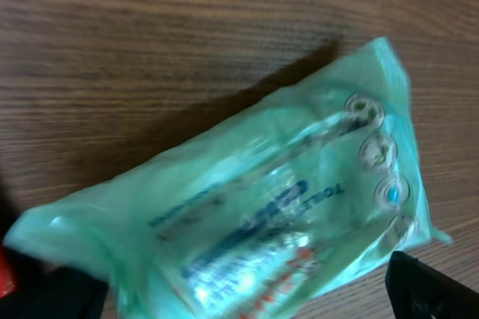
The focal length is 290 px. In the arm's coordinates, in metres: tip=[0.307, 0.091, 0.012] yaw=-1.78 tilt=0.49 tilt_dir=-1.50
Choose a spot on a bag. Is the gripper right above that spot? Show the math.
Bag: pixel (263, 213)
Where the gripper would land: (247, 263)
Gap right in the image ≈ 0.003 m
Gap up in the image ≈ 0.020 m
Image right, in the arm's axes = (cos(yaw), sin(yaw)) = (cos(-1.78), sin(-1.78)) = (-0.208, -0.978)
Image up, in the arm's axes = (-sin(yaw), cos(yaw)) = (0.978, -0.208)
Move = gap right * image right + gap up * image up = 0.003 * (-0.208, -0.978) + 0.020 * (0.978, -0.208) = (0.019, -0.007) m
New position = tip + move = (0.307, 0.091) + (0.019, -0.007) = (0.326, 0.084) m
Length of the move = sqrt(0.019^2 + (-0.007)^2) = 0.02025 m
Lined up (within 0.02 m)? 0.02025 >= 0.02, so no
